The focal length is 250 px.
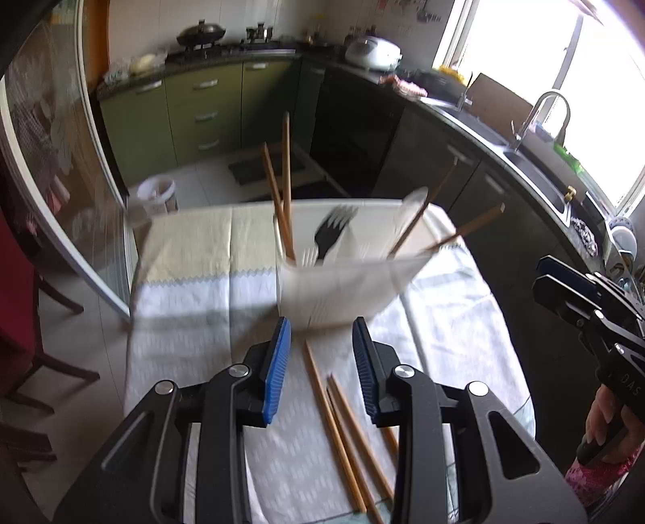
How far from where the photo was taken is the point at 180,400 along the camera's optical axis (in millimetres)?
62

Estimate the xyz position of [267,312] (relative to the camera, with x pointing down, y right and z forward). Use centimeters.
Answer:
(6.3, -6.9, 31.4)

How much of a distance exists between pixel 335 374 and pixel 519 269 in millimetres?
835

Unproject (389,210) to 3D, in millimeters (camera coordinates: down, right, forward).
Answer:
(-53, 67, 232)

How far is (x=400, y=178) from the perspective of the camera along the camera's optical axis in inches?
42.00

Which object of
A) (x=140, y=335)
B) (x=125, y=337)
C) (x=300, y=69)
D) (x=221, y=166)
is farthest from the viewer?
(x=221, y=166)

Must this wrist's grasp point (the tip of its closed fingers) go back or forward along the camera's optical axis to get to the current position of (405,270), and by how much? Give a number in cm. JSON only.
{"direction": "forward", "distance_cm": 8.7}

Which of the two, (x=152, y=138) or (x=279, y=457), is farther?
(x=152, y=138)

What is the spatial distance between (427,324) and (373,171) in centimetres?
102.9

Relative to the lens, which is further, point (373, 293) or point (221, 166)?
point (221, 166)

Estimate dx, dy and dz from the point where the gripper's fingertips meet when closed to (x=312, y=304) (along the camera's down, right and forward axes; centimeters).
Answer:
(0.4, -0.7, 10.9)

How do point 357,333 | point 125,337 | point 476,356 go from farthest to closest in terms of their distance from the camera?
point 125,337
point 476,356
point 357,333

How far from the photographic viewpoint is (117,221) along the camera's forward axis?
1.01 m

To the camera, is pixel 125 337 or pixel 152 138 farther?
pixel 152 138

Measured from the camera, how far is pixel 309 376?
276 millimetres

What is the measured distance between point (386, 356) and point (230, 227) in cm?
35.2

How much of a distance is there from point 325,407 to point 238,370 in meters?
0.22

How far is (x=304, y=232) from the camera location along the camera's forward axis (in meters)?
0.23

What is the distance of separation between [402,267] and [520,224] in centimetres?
77.1

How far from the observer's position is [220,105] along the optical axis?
121.0 cm

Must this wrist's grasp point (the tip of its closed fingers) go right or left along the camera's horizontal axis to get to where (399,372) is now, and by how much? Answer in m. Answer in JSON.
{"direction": "right", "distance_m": 0.027}

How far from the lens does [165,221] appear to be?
0.37m

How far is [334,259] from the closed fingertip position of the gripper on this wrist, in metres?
0.14

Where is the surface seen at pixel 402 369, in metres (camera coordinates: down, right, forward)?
(0.037, 0.029, 0.079)

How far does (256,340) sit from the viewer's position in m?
0.29

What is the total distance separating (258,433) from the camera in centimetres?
22.6

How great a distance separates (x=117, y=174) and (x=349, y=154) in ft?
4.75
